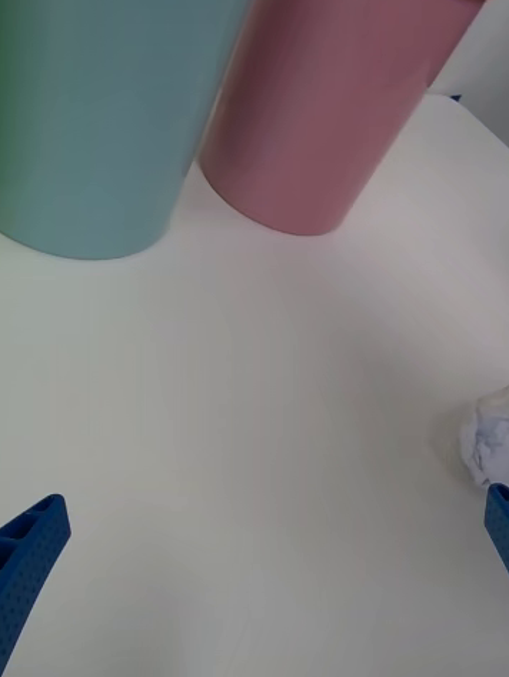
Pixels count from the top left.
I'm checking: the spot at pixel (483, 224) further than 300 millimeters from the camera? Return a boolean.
true
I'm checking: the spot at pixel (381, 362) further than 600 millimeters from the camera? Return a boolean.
false
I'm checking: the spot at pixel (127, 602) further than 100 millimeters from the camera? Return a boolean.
true
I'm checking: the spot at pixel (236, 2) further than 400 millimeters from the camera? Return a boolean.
false
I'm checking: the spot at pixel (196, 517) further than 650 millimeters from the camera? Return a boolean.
false
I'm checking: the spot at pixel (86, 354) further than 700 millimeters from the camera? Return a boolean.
false
